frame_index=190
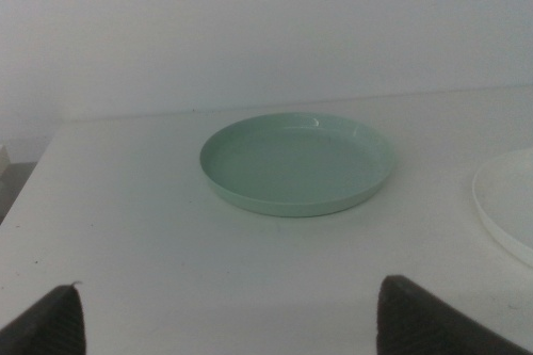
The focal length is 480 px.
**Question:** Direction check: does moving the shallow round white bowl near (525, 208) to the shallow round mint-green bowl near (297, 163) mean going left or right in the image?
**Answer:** Left.

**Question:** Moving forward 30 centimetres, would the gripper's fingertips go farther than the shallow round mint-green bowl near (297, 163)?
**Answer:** No.

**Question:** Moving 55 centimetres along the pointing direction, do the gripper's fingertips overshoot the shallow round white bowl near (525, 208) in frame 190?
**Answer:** Yes.

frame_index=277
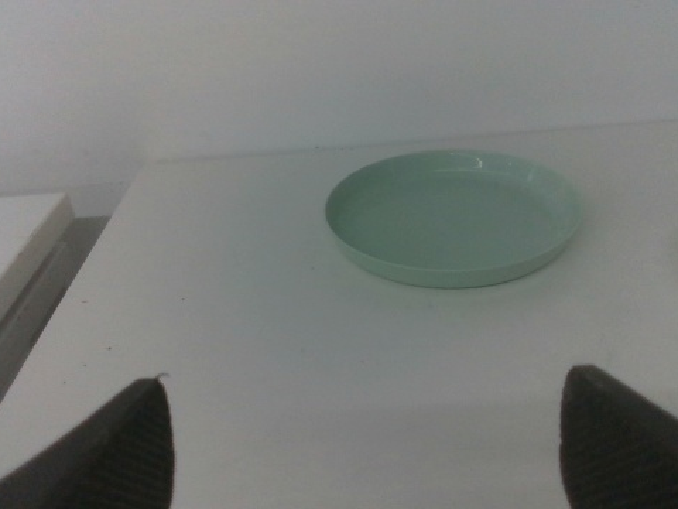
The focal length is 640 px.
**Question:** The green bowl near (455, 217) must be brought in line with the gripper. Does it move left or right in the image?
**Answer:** Left.

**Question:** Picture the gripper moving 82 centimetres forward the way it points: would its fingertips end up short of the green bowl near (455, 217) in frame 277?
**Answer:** No.

